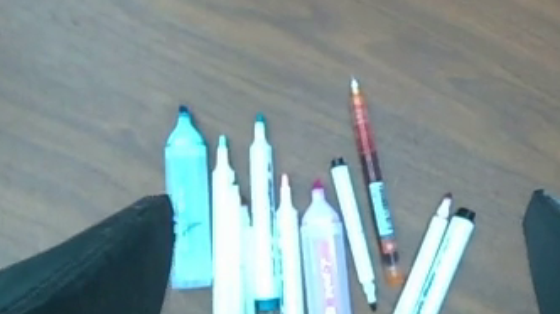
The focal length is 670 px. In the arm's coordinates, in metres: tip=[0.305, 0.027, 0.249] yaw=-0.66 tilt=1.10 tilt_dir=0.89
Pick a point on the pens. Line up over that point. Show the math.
Pens: at (289, 270)
Going straight down, the gripper lands at: (333, 252)
Offset right in the picture ~ -0.024 m
Offset up in the picture ~ -0.010 m
Picture right, in the arm's axes = (cos(yaw), sin(yaw)) = (cos(-0.66), sin(-0.66)) = (0.790, -0.613)
Picture up, in the arm's axes = (-sin(yaw), cos(yaw)) = (0.613, 0.790)
Move = offset right * picture right + offset up * picture up = -0.024 * (0.790, -0.613) + (-0.010) * (0.613, 0.790) = (-0.025, 0.007) m
Target = tip + move = (0.305, 0.027) + (-0.025, 0.007) = (0.280, 0.034) m
Length of the move = sqrt((-0.025)**2 + 0.007**2) = 0.026 m
Already lined up (within 0.02 m)? 0.026 >= 0.02, so no
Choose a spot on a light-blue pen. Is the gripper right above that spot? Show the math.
Light-blue pen: at (191, 196)
Going straight down, the gripper lands at: (333, 252)
Offset right in the picture ~ -0.079 m
Offset up in the picture ~ 0.030 m
Picture right, in the arm's axes = (cos(yaw), sin(yaw)) = (cos(-0.66), sin(-0.66)) = (0.790, -0.613)
Picture up, in the arm's axes = (-sin(yaw), cos(yaw)) = (0.613, 0.790)
Move = offset right * picture right + offset up * picture up = -0.079 * (0.790, -0.613) + 0.030 * (0.613, 0.790) = (-0.044, 0.072) m
Target = tip + move = (0.305, 0.027) + (-0.044, 0.072) = (0.261, 0.099) m
Length of the move = sqrt((-0.044)**2 + 0.072**2) = 0.084 m
Lined up (within 0.02 m)? 0.084 >= 0.02, so no
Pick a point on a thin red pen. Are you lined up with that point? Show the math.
Thin red pen: at (368, 159)
Going straight down, the gripper lands at: (333, 252)
Offset right in the picture ~ 0.020 m
Offset up in the picture ~ 0.053 m
Picture right, in the arm's axes = (cos(yaw), sin(yaw)) = (cos(-0.66), sin(-0.66)) = (0.790, -0.613)
Picture up, in the arm's axes = (-sin(yaw), cos(yaw)) = (0.613, 0.790)
Move = offset right * picture right + offset up * picture up = 0.020 * (0.790, -0.613) + 0.053 * (0.613, 0.790) = (0.048, 0.030) m
Target = tip + move = (0.305, 0.027) + (0.048, 0.030) = (0.353, 0.057) m
Length of the move = sqrt(0.048**2 + 0.030**2) = 0.057 m
Lined up (within 0.02 m)? 0.057 >= 0.02, so no
